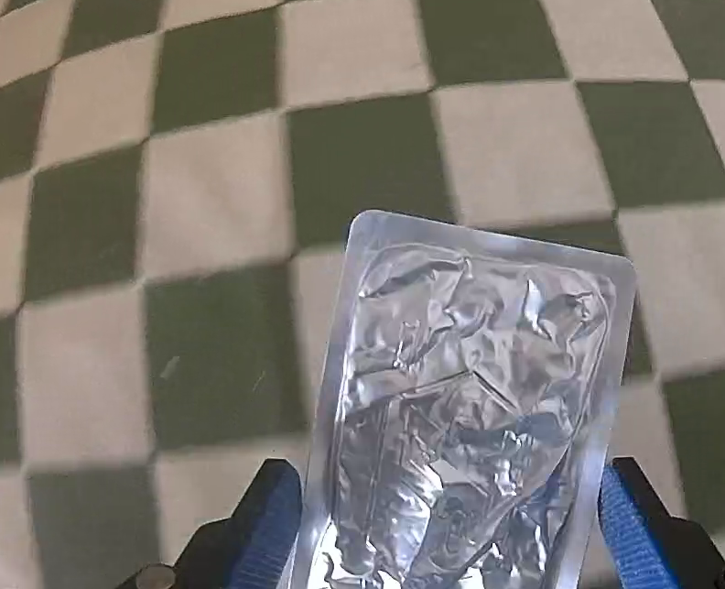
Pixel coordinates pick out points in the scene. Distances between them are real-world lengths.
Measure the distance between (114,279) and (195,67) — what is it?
0.115 meters

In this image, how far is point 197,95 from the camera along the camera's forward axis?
26.1cm

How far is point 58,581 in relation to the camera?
202mm

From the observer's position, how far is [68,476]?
215mm

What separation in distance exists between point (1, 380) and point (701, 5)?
435 mm

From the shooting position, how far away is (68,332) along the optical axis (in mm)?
233

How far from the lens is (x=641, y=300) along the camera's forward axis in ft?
0.712

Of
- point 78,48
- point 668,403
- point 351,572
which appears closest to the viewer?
point 351,572

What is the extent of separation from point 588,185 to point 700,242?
6.0 cm

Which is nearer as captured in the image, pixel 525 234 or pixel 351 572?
pixel 351 572

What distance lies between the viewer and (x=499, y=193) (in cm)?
23.5

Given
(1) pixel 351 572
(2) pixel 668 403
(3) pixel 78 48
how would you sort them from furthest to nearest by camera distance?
(3) pixel 78 48 → (2) pixel 668 403 → (1) pixel 351 572

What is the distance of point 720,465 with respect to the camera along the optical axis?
0.638 ft

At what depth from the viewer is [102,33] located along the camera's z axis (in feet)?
0.926

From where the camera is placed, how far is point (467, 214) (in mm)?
232

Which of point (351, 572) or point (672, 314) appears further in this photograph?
point (672, 314)

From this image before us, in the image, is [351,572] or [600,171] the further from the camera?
[600,171]

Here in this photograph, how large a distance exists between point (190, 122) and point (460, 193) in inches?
5.30

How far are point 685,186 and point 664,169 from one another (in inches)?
0.52

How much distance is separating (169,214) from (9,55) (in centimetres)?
19.2

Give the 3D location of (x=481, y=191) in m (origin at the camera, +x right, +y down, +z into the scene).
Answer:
(0.050, -0.044, 0.235)

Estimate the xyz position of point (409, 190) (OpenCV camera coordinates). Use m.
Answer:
(0.020, -0.044, 0.238)

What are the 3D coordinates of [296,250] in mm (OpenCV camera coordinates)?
(-28, -18, 234)
